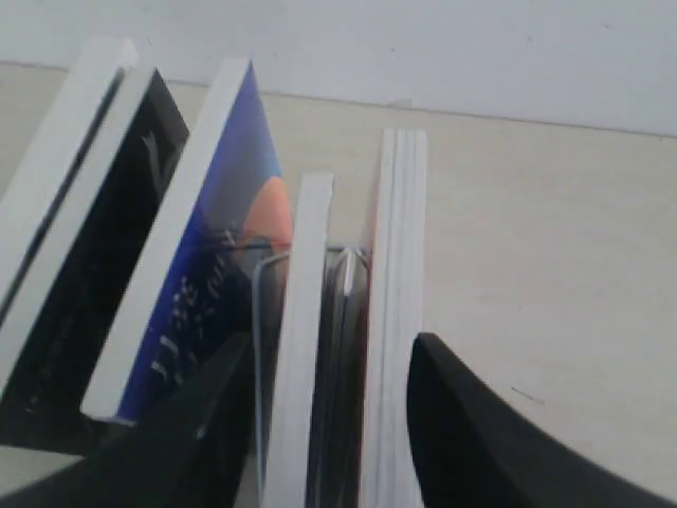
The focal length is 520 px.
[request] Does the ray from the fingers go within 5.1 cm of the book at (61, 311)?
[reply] no
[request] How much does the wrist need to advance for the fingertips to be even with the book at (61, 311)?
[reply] 5.1 cm
